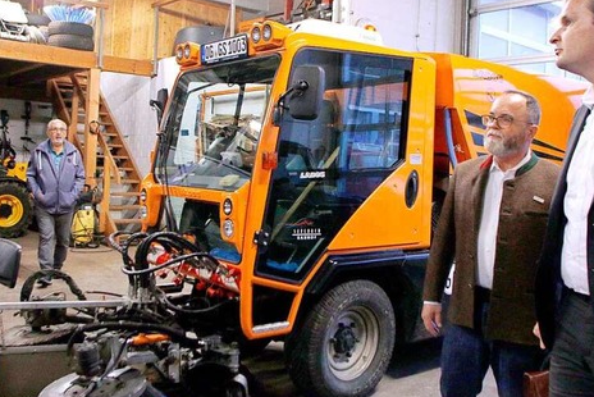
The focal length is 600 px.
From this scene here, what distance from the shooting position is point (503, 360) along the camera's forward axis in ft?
7.20

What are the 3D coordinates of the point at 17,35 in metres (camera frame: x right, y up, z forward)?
(-3.95, 2.30, 8.34)

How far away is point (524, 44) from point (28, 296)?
7848 mm

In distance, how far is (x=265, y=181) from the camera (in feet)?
10.0

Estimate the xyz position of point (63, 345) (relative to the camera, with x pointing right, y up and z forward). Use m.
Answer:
(-1.19, -0.75, 3.04)

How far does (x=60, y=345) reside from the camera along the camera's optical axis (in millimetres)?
3042

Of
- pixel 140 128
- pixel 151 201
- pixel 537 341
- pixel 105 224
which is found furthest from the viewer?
pixel 140 128

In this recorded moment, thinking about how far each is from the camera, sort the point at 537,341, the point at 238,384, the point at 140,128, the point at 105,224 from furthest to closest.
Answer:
the point at 140,128 → the point at 105,224 → the point at 238,384 → the point at 537,341

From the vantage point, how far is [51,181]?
5510 millimetres

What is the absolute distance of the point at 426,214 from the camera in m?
3.75

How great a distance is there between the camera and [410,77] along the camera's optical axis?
142 inches

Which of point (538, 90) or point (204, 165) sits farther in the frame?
point (538, 90)

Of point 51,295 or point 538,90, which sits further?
point 538,90

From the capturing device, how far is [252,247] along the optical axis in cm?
303

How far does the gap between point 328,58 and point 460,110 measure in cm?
107

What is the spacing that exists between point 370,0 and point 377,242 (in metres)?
4.89

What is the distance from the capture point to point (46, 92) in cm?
1123

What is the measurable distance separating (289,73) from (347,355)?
1626mm

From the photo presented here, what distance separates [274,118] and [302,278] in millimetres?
857

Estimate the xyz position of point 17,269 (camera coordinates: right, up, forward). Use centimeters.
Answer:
(-128, -33, 272)

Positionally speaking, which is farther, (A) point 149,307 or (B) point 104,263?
(B) point 104,263

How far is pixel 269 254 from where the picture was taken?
3125mm

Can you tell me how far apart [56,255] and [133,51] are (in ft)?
20.9
